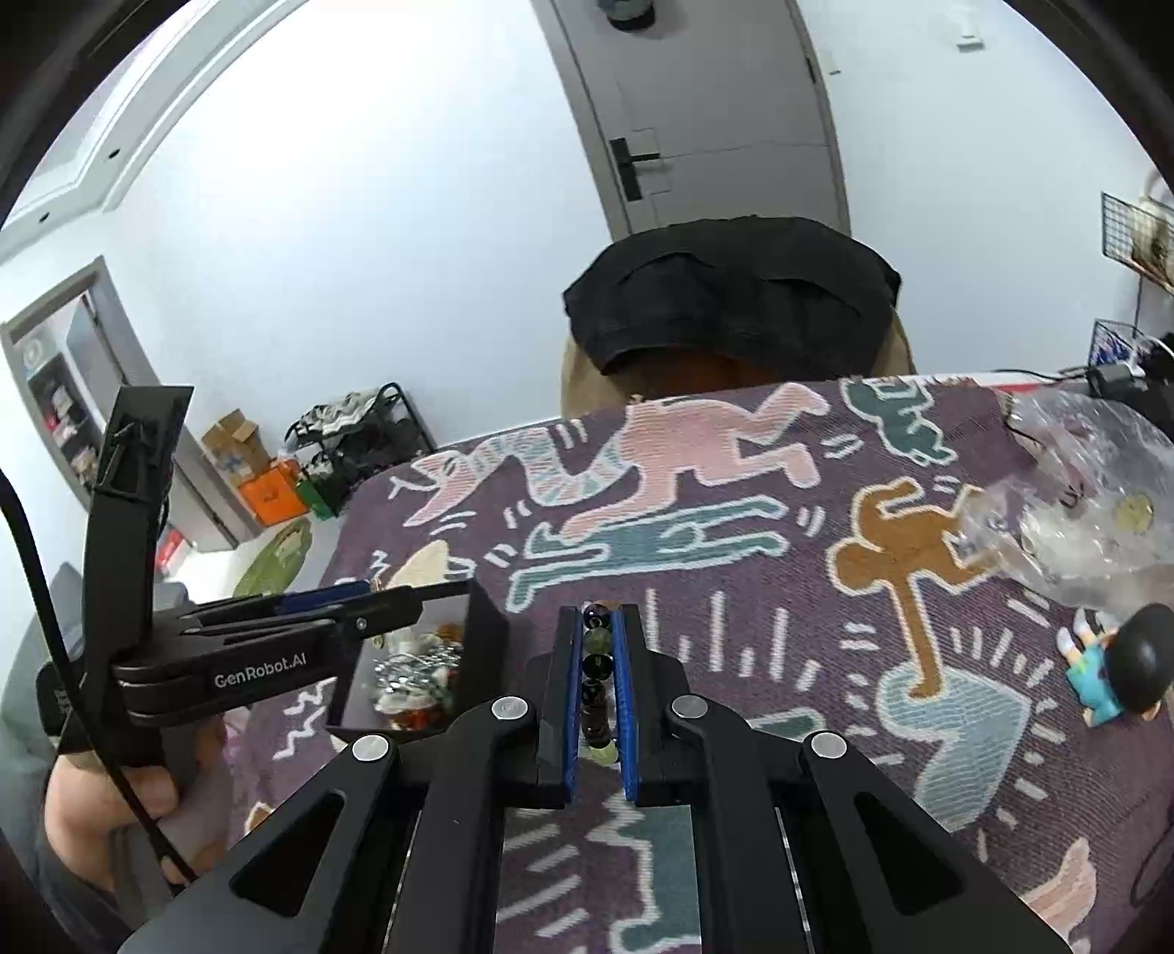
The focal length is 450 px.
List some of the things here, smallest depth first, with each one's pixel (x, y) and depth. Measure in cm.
- black open box: [351, 715], 25.6 cm
- black jacket: [795, 299], 50.4 cm
- brown chair: [660, 373], 60.3 cm
- cardboard box: [234, 442], 183.5 cm
- orange box: [271, 495], 206.8 cm

